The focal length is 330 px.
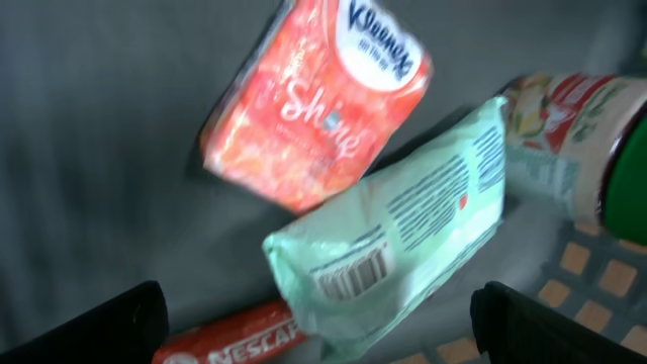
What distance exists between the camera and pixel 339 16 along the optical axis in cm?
9.7

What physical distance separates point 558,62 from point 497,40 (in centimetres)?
4.8

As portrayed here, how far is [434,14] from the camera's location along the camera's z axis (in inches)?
5.43

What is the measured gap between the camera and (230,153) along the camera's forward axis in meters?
0.099

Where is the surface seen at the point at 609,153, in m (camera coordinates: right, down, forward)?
(0.112, -0.012, 0.128)

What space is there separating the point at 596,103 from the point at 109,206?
192mm

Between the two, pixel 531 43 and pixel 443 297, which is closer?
pixel 531 43

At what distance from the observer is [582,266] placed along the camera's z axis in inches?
8.19

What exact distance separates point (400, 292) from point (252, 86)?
8.7 cm

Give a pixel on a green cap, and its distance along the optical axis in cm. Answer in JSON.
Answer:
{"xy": [629, 184], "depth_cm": 12.3}

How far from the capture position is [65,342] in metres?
0.061

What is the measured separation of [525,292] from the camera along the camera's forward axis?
0.742 ft

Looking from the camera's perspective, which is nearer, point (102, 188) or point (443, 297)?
point (102, 188)

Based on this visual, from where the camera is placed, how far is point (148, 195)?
11.6 centimetres

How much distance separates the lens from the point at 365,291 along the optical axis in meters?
0.112

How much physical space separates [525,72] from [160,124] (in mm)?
175

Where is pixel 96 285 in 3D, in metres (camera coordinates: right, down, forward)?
(-0.084, 0.038, 0.119)

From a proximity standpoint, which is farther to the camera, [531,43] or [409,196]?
[531,43]
